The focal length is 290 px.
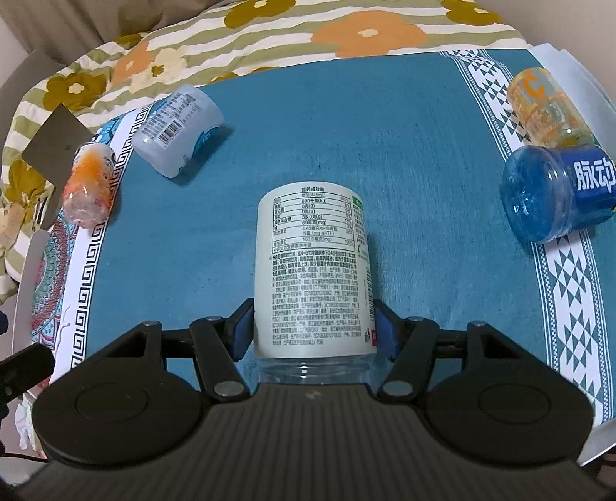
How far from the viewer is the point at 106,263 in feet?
0.766

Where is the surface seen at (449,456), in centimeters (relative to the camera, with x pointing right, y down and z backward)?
(2.4, 3.8, -3.5)

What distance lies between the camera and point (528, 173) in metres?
0.141

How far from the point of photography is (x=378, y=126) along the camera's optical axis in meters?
0.232

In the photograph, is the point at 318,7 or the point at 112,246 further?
the point at 318,7

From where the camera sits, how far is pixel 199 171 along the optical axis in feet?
0.819

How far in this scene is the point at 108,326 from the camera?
20.6 cm

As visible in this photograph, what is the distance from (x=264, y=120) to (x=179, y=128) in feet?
0.274

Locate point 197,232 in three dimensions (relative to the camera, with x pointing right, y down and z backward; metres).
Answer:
(-0.095, -0.006, -0.224)

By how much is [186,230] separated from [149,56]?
3.417 ft

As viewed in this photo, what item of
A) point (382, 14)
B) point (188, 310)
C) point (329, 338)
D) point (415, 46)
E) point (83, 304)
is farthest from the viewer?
point (382, 14)

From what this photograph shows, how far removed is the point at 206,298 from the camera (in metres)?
0.200

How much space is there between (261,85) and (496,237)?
27.8cm

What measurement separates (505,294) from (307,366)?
0.144 meters

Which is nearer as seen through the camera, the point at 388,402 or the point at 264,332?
the point at 388,402

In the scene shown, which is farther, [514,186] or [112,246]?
[112,246]

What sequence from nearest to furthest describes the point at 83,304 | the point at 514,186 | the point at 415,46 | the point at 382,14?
the point at 514,186
the point at 83,304
the point at 415,46
the point at 382,14

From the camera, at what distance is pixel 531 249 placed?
16.6cm

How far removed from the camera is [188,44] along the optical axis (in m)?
0.765

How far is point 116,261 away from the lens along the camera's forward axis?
0.232m

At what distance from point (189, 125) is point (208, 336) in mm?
203

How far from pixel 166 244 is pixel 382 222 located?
0.588 feet

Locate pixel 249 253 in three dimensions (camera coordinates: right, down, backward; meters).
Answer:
(-0.046, 0.010, -0.207)
